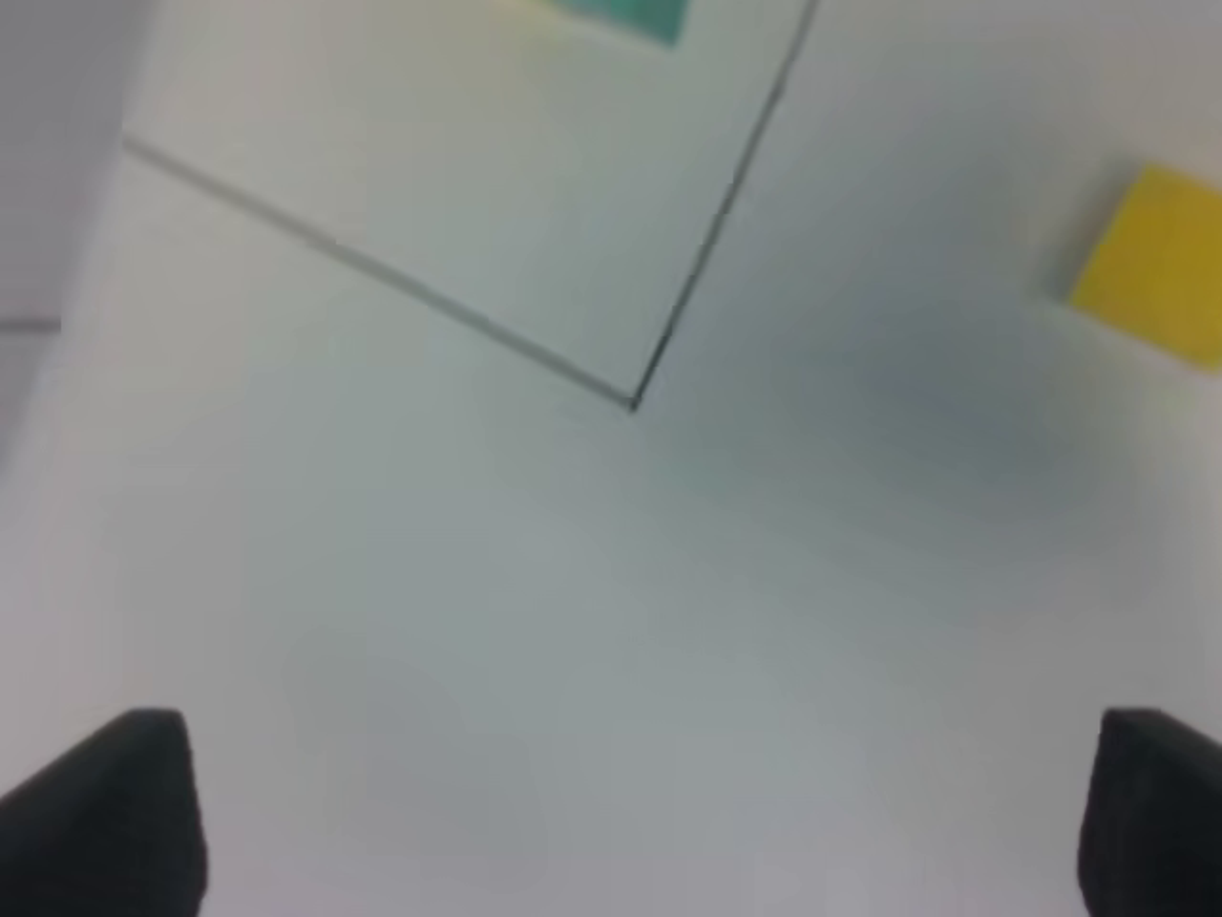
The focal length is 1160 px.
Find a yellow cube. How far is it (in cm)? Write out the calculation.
Location: (1156, 287)
Opposite edges: (1141, 339), (1211, 186)
Apparent span = √((1211 − 1141)² + (339 − 186)²) = 168 px
Physical span ≈ 4.5 cm
Distance from the camera = focal length × physical span ÷ apparent span = 1160 × 4.5 ÷ 168 = 31.1 cm
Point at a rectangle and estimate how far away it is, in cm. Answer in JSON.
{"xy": [634, 400], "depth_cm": 40.4}
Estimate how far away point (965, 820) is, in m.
0.367
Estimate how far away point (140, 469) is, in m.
0.514
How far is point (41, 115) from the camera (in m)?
0.470
